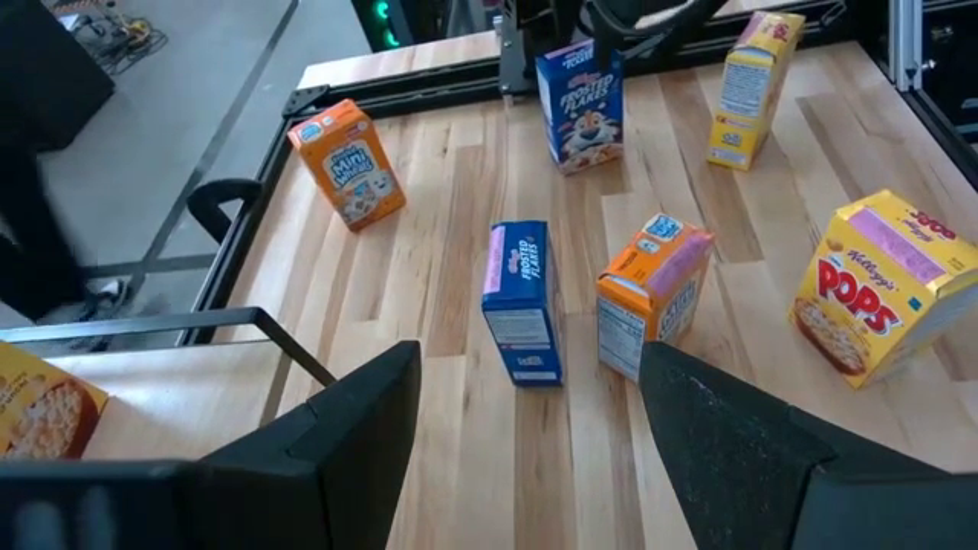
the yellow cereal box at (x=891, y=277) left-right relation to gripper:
right
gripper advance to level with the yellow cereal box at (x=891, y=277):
17 cm
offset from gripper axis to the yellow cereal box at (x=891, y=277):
22 cm right and 4 cm down
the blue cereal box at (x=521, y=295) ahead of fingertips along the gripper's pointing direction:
19 cm
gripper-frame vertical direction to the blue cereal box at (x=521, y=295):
down
